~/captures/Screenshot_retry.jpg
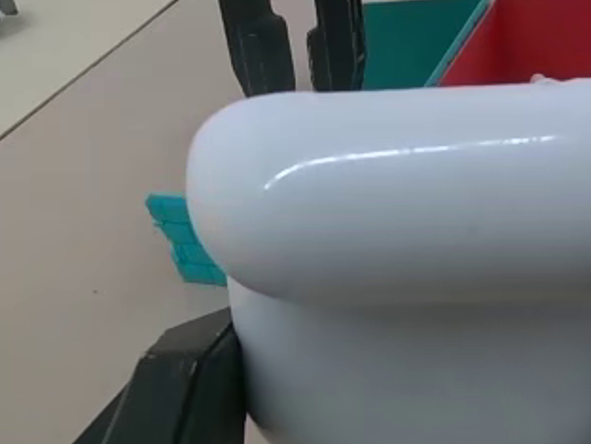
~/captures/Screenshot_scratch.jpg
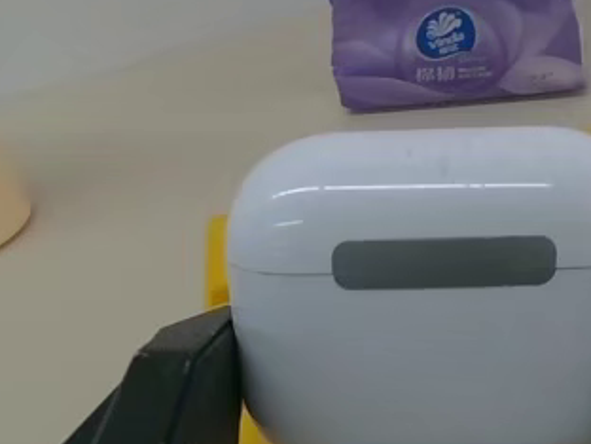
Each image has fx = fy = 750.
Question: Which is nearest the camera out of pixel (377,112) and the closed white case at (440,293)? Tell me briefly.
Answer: The nearer one is the closed white case at (440,293).

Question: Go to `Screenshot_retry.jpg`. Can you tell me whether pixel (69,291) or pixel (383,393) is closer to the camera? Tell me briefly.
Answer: Should be pixel (383,393).

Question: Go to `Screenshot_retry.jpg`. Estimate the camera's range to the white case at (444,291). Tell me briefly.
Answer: It's 72 millimeters away.

